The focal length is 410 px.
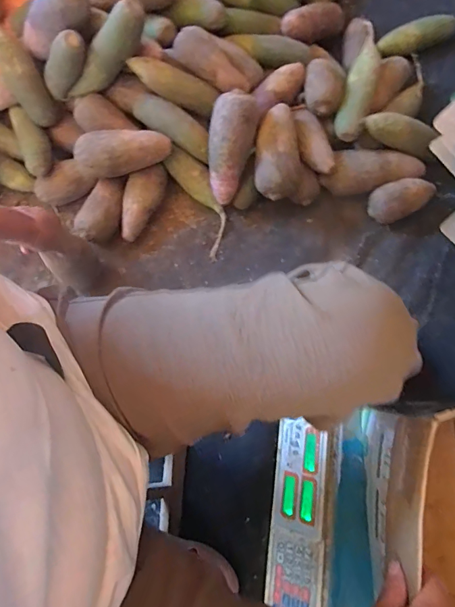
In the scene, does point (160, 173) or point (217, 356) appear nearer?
point (217, 356)

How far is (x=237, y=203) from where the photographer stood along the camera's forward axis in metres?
0.781

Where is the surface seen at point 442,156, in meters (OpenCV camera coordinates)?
(0.367, -0.252, 0.674)

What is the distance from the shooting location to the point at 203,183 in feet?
2.590

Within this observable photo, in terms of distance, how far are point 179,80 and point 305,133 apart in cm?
23.9

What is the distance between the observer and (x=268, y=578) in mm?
648

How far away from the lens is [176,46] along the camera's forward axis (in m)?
0.714

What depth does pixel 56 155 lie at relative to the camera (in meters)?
0.832

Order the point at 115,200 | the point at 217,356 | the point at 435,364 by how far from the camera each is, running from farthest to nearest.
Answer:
the point at 115,200
the point at 435,364
the point at 217,356

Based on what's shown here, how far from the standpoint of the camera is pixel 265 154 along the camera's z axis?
0.708 m

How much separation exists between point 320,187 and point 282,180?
108mm

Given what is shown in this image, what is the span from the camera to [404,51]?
0.799 meters

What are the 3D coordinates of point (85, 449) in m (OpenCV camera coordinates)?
(-0.111, 0.114, 0.340)

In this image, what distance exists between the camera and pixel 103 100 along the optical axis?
774 mm

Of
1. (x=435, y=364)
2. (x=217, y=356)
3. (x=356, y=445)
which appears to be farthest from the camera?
(x=435, y=364)

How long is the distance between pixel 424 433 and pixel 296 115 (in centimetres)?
60.8

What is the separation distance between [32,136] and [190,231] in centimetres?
35.8

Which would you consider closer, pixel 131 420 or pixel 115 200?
pixel 131 420

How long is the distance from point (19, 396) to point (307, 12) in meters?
0.850

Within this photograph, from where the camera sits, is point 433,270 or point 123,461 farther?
point 433,270

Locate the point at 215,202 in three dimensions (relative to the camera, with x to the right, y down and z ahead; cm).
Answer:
(-2.0, -19.7, 79.8)

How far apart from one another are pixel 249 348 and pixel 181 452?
477mm

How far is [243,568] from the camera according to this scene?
669 millimetres
